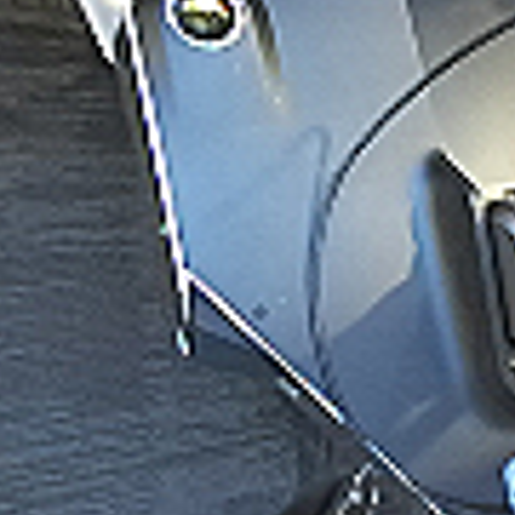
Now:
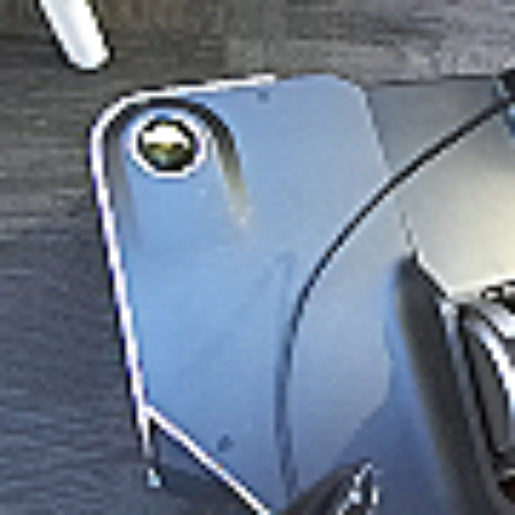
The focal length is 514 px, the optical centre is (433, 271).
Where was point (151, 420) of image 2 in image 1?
[191, 283]
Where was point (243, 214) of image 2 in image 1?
[277, 93]
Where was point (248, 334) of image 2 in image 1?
[283, 212]
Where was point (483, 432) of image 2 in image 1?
[501, 319]
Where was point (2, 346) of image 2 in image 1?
[16, 220]
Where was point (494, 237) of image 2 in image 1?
out of view
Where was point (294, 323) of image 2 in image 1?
[328, 203]
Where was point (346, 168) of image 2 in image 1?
[380, 56]
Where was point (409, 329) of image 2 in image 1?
[436, 220]
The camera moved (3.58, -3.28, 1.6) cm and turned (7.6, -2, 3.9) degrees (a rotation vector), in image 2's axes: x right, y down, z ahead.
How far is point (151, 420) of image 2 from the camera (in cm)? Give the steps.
Match in image 1: (191, 283)
Lens distortion: small
Corrected for the turn = (191, 283) rotated by (-7.6, 2, -3.9) degrees = (213, 367)
Shift in x = 213 - 151 = 62 px
Pixels from centre = 213 - 433 = -220 px
Depth = (focal length * move right - pixels from centre * move ahead) / shift = (514 * 3.58 - (-220) * 1.6) / 62 = (1840.12 - (-352)) / 62 = 2192.12 / 62 = 35.4 cm
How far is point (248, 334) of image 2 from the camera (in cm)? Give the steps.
Match in image 1: (283, 212)
Lens distortion: small
Corrected for the turn = (283, 212) rotated by (-7.6, 2, -3.9) degrees = (302, 290)
Shift in x = 302 - 248 = 54 px
Pixels from centre = 302 - 433 = -131 px
Depth = (focal length * move right - pixels from centre * move ahead) / shift = (514 * 3.58 - (-131) * 1.6) / 54 = (1840.12 - (-209.6)) / 54 = 2049.72 / 54 = 38.0 cm
